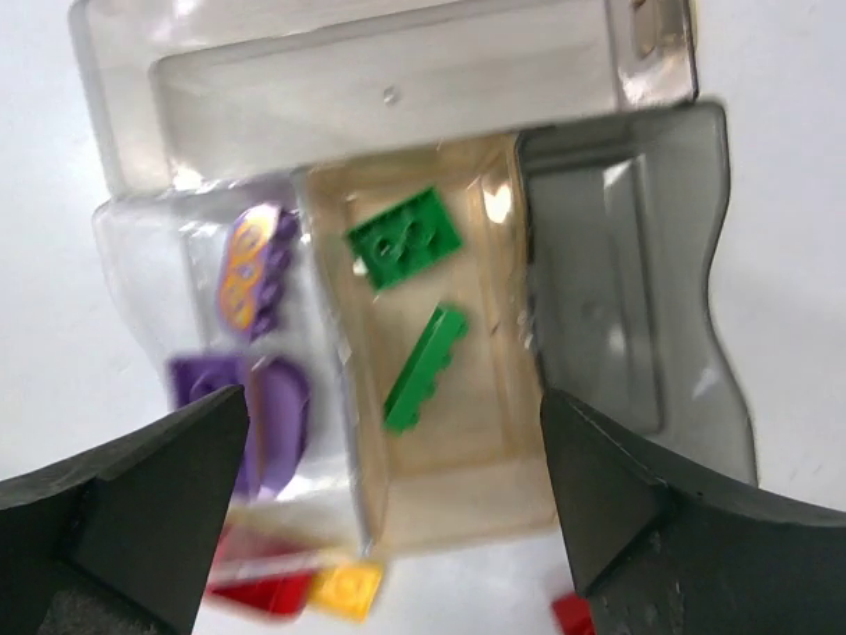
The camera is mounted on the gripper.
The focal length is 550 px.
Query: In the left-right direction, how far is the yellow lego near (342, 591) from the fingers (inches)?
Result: For the yellow lego near (342, 591): 1.2 inches left.
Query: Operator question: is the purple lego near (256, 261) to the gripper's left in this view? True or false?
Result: true
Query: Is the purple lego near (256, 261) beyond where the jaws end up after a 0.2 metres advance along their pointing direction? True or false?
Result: false
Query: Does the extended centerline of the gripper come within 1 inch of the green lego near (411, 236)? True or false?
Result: false
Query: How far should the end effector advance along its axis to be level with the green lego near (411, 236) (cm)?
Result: Estimated 11.5 centimetres.
